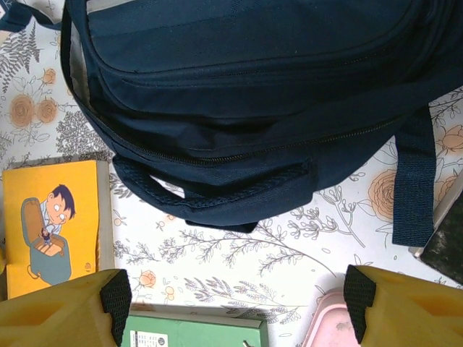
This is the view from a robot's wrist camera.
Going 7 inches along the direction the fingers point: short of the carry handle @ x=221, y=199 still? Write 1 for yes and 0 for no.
0

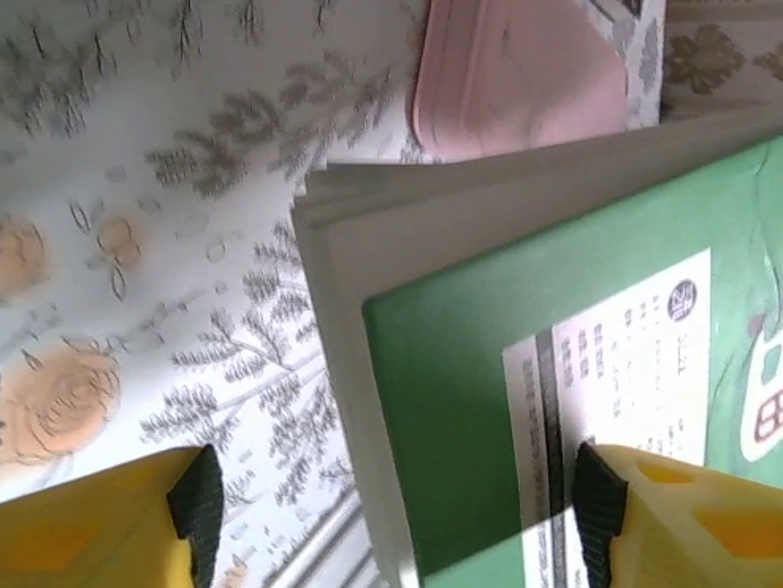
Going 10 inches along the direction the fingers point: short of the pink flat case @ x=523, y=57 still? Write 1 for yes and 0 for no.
0

